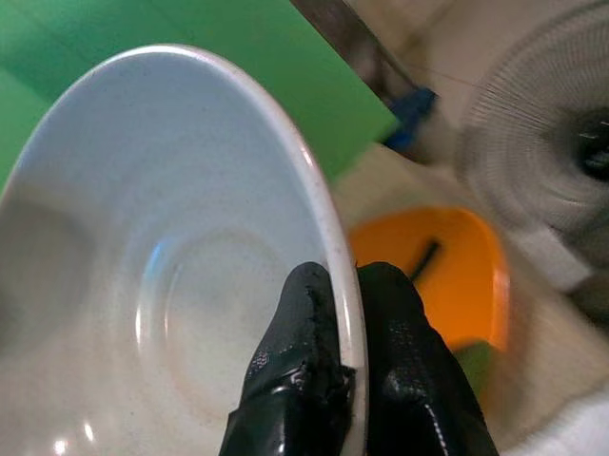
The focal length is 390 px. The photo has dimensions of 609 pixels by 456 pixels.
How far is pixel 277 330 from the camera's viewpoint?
69 mm

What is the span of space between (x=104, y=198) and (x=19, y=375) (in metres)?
0.08

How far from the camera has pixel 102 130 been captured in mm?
134

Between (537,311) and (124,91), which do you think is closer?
(124,91)

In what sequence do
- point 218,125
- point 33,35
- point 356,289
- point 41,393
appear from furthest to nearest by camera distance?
point 33,35
point 41,393
point 218,125
point 356,289

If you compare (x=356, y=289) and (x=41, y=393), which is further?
(x=41, y=393)

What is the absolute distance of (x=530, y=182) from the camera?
699mm

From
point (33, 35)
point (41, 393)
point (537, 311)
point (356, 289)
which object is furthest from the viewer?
point (33, 35)

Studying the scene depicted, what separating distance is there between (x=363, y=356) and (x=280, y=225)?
0.192 ft

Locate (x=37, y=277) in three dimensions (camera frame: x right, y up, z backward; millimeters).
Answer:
(-109, -22, -157)

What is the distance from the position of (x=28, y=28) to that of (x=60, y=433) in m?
0.35

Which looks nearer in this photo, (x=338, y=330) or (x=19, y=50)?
(x=338, y=330)

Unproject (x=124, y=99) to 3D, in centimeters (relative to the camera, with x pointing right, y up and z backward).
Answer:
(-5.7, 3.9, -12.2)

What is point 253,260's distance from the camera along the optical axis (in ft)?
0.41

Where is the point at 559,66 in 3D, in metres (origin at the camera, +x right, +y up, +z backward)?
(0.423, 0.262, -0.638)

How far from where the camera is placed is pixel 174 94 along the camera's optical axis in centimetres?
11.2

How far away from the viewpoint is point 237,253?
131mm

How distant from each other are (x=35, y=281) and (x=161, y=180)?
72 millimetres

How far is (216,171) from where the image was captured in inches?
4.98

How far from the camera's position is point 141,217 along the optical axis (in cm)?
15.1

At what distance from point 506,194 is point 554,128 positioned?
137mm

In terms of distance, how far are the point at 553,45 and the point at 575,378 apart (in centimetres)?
64.7

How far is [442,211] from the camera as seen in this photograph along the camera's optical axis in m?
0.27
